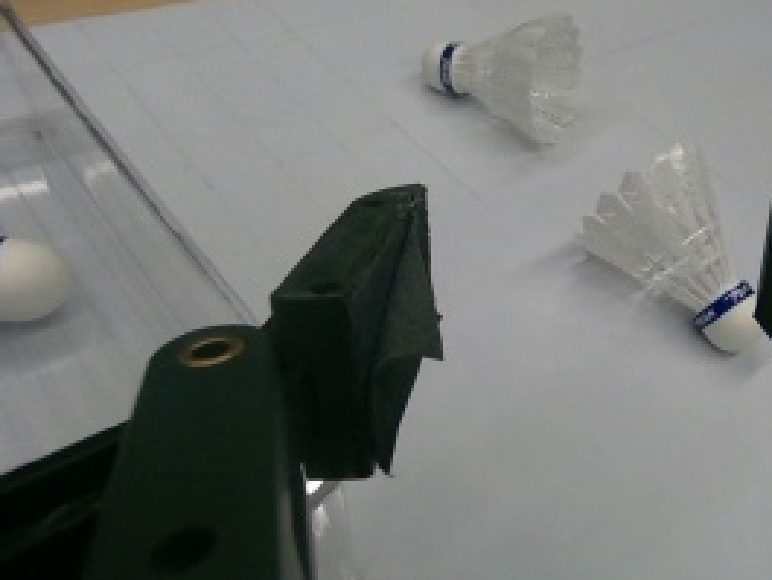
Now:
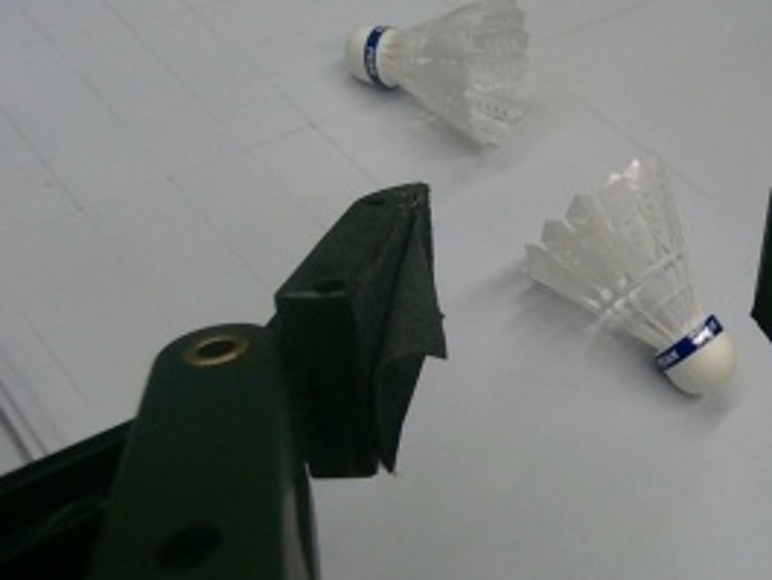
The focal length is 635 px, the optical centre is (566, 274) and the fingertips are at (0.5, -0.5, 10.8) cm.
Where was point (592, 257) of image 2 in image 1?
[640, 228]
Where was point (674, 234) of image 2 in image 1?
[711, 209]
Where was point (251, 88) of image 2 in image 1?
[343, 94]
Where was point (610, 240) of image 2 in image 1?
[656, 211]
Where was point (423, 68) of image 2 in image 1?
[490, 77]
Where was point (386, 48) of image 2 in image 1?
[458, 59]
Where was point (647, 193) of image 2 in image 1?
[687, 172]
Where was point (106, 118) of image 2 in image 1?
[227, 117]
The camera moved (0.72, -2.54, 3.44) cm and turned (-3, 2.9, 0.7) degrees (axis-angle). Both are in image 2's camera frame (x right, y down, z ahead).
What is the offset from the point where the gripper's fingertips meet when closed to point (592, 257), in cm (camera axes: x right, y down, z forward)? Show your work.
Same point in image 1: (640, 228)
Lens distortion: small
Corrected for the turn = (640, 228) rotated by (3, -2.9, -0.7) degrees = (607, 194)
Shift in y = 194 − 257 = -63 px
Pixels from centre = 194 − 274 = -80 px
Depth = (focal length × move down − pixels from centre × move ahead) ÷ shift = (635 × (-2.54) − (-80) × 3.44) ÷ (-63) = (-1612.9 − (-275.2)) ÷ (-63) = -1337.7 ÷ (-63) = 21.2 cm
Right of the camera = (x − centre x) × depth ÷ focal length = (592 − 566) × 21.2 ÷ 635 = 0.9 cm
Down from the camera = (y − centre y) × depth ÷ focal length = (257 − 274) × 21.2 ÷ 635 = -0.6 cm
From the fingertips = (right, down, depth) − fingertips = (0.9, -0.6, 21.2) − (0.5, -0.5, 10.8) = (0.4, -0.1, 10.4) cm
If I closed now, would that point be between the fingertips? no
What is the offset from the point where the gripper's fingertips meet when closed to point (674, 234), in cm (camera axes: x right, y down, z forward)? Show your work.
Same point in image 1: (711, 209)
Lens distortion: small
Corrected for the turn = (711, 209) rotated by (3, -2.9, -0.7) degrees = (677, 174)
Shift in y = 174 − 234 = -60 px
Pixels from centre = 174 − 274 = -100 px
Depth = (focal length × move down − pixels from centre × move ahead) ÷ shift = (635 × (-2.54) − (-100) × 3.44) ÷ (-60) = (-1612.9 − (-344)) ÷ (-60) = -1268.9 ÷ (-60) = 21.1 cm
Right of the camera = (x − centre x) × depth ÷ focal length = (674 − 566) × 21.1 ÷ 635 = 3.6 cm
Down from the camera = (y − centre y) × depth ÷ focal length = (234 − 274) × 21.1 ÷ 635 = -1.3 cm
From the fingertips = (right, down, depth) − fingertips = (3.6, -1.3, 21.1) − (0.5, -0.5, 10.8) = (3.1, -0.8, 10.3) cm
If I closed now, would that point be between the fingertips? no
